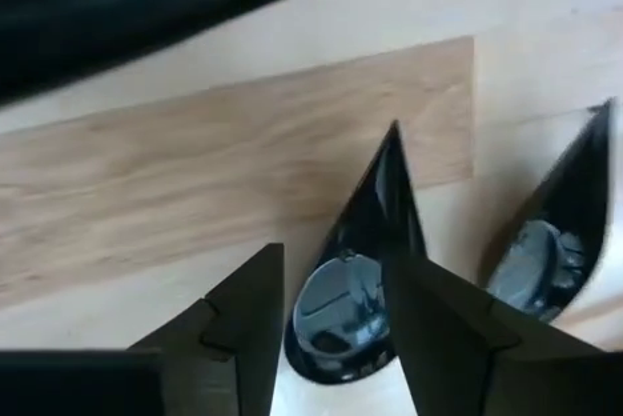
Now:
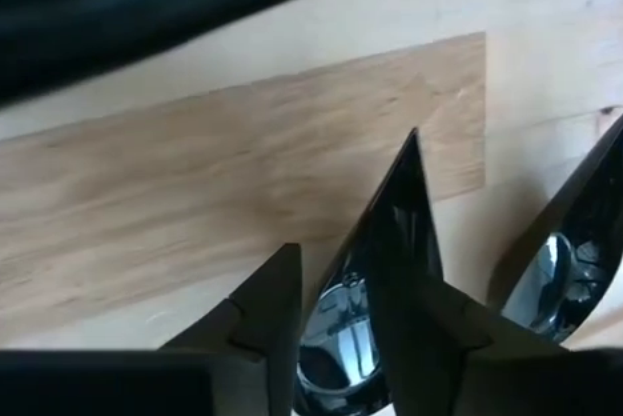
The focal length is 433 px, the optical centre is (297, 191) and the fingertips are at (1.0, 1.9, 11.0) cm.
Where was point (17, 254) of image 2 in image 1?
[65, 217]
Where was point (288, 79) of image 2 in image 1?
[295, 75]
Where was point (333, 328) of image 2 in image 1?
[329, 299]
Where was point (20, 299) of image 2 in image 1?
[66, 255]
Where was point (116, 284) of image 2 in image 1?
[144, 248]
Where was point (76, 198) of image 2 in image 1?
[112, 173]
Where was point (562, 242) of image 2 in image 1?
[549, 231]
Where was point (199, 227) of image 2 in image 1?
[215, 201]
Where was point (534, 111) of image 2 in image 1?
[521, 108]
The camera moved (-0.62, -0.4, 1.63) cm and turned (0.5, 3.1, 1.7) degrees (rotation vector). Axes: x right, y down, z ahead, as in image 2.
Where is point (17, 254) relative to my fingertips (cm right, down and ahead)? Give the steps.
In image 1: (65, 217)
Lens distortion: small
Corrected for the turn = (65, 217) rotated by (-0.5, -3.1, -1.7) degrees = (35, 229)
Disparity in y = 229 - 254 = -25 px
Pixels from centre = 229 - 191 = 38 px
Depth = (focal length * move down - pixels from centre * move ahead) / disparity = (433 * (-0.4) - 38 * 1.63) / (-25) = (-173.2 - 61.94) / (-25) = -235.14 / (-25) = 9.4 cm
Right of the camera = (x - centre x) * depth / focal length = (17 - 297) * 9.4 / 433 = -6.1 cm
Down from the camera = (y - centre y) * depth / focal length = (254 - 191) * 9.4 / 433 = 1.4 cm
From the fingertips = (right, down, depth) - fingertips = (-6.1, 1.4, 9.4) - (1.0, 1.9, 11.0) = (-7.1, -0.5, -1.6) cm
Would closing now pinch that exact spot? no
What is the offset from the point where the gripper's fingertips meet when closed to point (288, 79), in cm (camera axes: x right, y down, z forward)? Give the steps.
In image 1: (295, 75)
Lens distortion: small
Corrected for the turn = (295, 75) rotated by (-0.5, -3.1, -1.7) degrees = (268, 79)
Disparity in x = 268 - 288 = -20 px
Pixels from centre = 268 - 297 = -29 px
Depth = (focal length * move right - pixels from centre * move ahead) / disparity = (433 * (-0.62) - (-29) * 1.63) / (-20) = (-268.46 - (-47.27)) / (-20) = -221.19 / (-20) = 11.1 cm
Right of the camera = (x - centre x) * depth / focal length = (288 - 297) * 11.1 / 433 = -0.2 cm
Down from the camera = (y - centre y) * depth / focal length = (79 - 191) * 11.1 / 433 = -2.9 cm
From the fingertips = (right, down, depth) - fingertips = (-0.2, -2.9, 11.1) - (1.0, 1.9, 11.0) = (-1.2, -4.8, 0.1) cm
Would closing now pinch that exact spot? no
